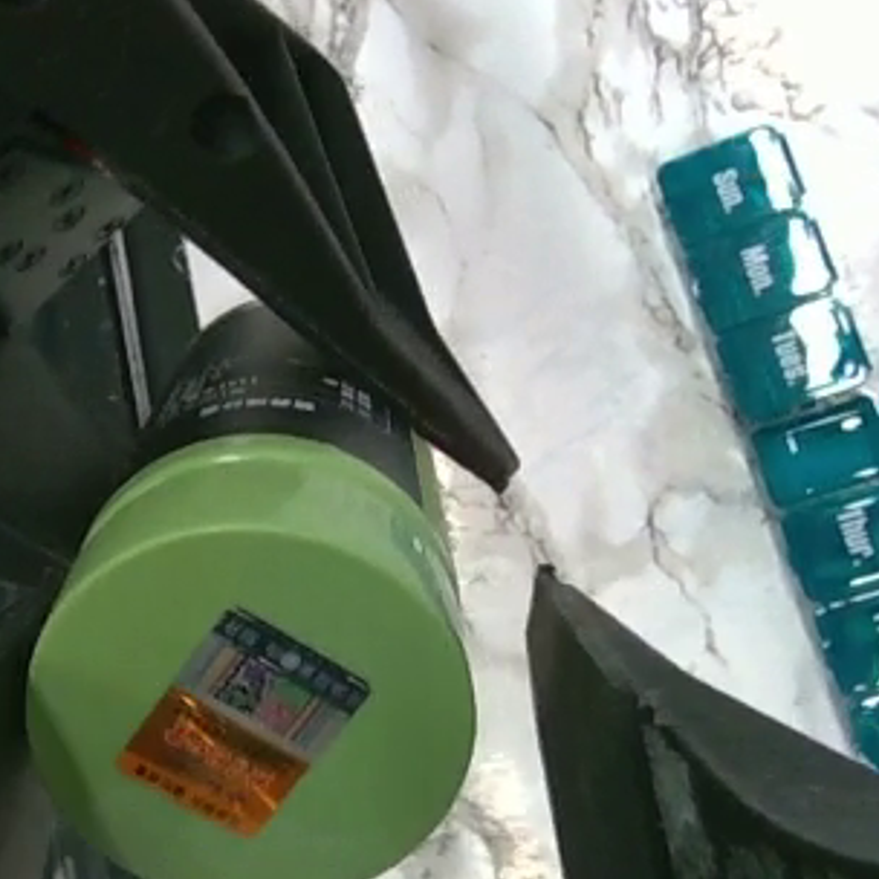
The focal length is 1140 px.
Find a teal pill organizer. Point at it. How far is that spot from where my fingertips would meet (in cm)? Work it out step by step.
Where the fingertips would meet: pixel (302, 607), depth ≈ 14.9 cm
Teal pill organizer: pixel (834, 466), depth ≈ 33.5 cm
Forward = object depth - fingertip depth = 33.5 - 14.9 = 18.6 cm
Right of the fingertips ≈ 15.0 cm
Down from the fingertips ≈ -1.7 cm
Distance = √(forward² + right² + down²) = √(18.6² + 15.0² + (-1.7)²) = 24.0 cm
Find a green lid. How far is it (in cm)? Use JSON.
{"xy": [250, 669], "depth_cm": 12.0}
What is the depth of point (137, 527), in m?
0.121
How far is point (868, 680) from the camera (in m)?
0.326
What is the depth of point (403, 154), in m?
0.412
